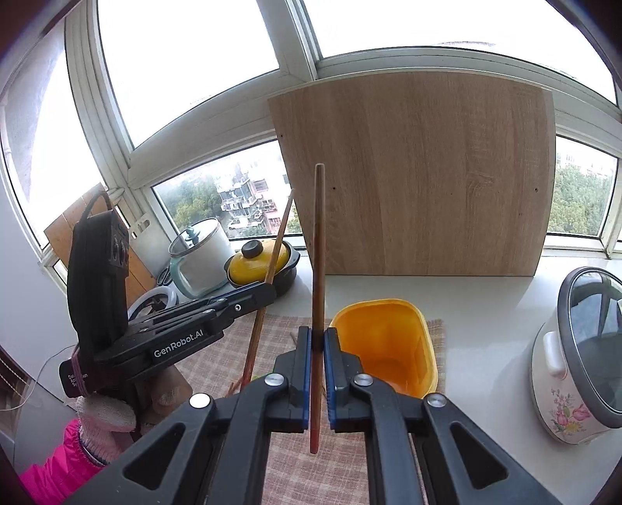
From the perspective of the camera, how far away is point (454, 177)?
1.141ft

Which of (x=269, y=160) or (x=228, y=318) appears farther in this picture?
(x=269, y=160)

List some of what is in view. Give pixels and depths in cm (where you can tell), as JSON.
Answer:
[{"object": "pink sleeve", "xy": [62, 464]}, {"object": "white pot", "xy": [198, 256], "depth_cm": 56.5}, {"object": "floral rice cooker", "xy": [579, 361]}, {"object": "open yellow container", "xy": [385, 346], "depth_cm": 35.0}, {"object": "large wooden board", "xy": [420, 175], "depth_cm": 36.9}]

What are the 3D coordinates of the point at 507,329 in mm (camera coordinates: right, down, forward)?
(364, 111, 329)

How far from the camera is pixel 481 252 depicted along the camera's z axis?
0.41 m

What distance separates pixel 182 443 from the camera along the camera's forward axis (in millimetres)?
45

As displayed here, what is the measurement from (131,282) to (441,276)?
94.5 centimetres

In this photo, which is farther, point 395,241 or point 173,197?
point 173,197

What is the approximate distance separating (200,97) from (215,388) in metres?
0.67

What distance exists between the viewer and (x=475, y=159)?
0.31 m

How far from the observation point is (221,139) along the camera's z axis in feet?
1.52

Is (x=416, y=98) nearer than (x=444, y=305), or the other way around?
(x=416, y=98)

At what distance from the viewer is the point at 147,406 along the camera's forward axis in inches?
4.66

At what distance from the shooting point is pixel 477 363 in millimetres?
309

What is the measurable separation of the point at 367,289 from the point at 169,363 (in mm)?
446

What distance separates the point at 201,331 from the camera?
0.12m

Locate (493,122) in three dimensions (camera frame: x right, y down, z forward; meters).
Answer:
(0.304, -0.250, 0.258)

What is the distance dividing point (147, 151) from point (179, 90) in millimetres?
224
